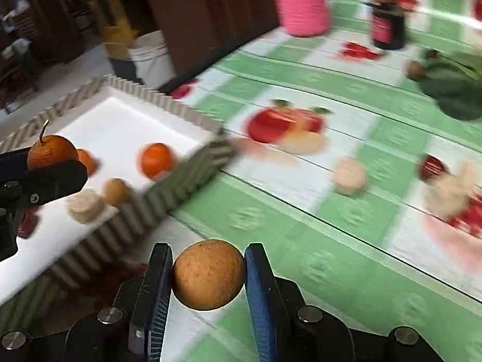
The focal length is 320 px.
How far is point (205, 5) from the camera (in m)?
1.35
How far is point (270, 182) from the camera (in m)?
0.26
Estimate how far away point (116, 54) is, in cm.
225.5
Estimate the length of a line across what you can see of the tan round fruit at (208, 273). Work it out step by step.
Actual size ≈ 2.6 cm
Opposite edges: (208, 239), (208, 310)
Size in the image = 310 - 239 = 71 px
